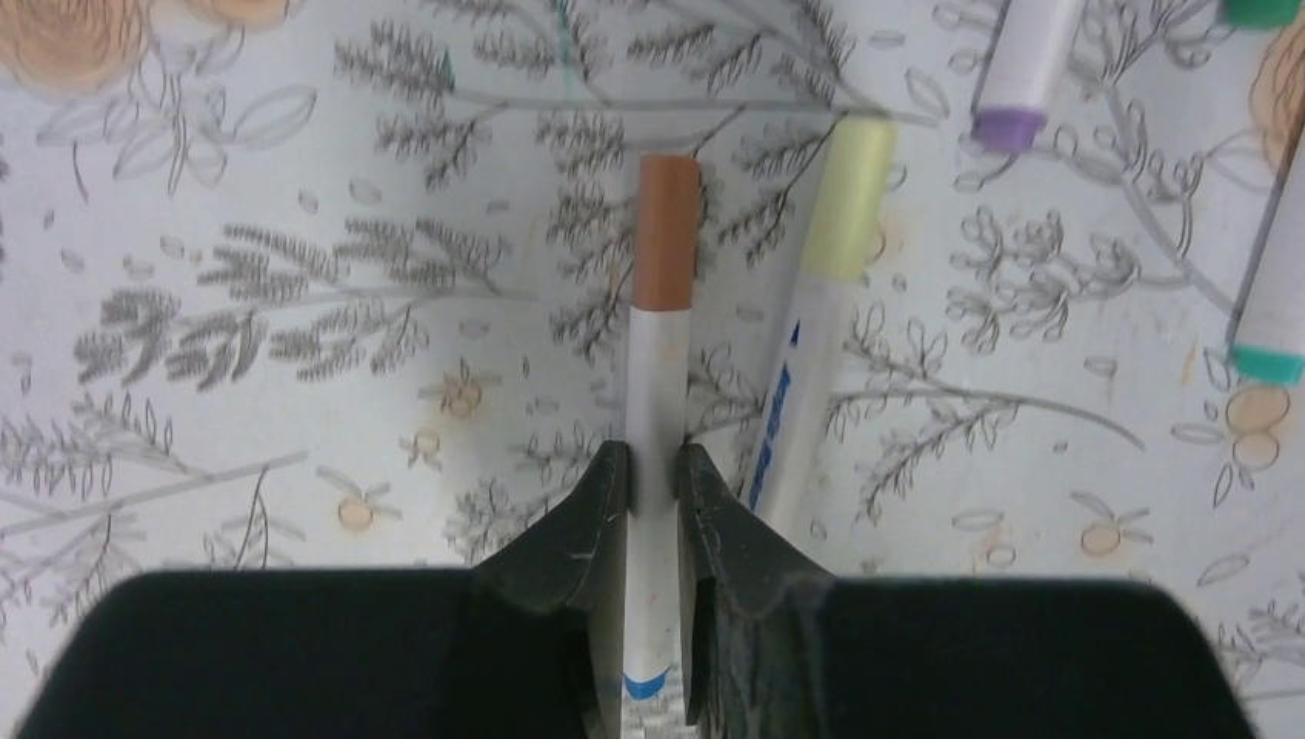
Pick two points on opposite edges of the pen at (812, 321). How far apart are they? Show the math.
Real size ~ 1.2 cm
Edges: (787, 315), (844, 330)
Size in the image = sqrt((844 - 787)**2 + (330 - 315)**2) = 59 px
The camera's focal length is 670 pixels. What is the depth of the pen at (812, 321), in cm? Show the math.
Depth = focal length * real size / size in the image = 670 * 1.2 / 59 = 13.6 cm
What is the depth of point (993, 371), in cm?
14.4
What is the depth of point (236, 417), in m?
0.158
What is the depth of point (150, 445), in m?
0.161
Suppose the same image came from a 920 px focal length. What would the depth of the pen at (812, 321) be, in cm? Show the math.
Depth = focal length * real size / size in the image = 920 * 1.2 / 59 = 18.7 cm
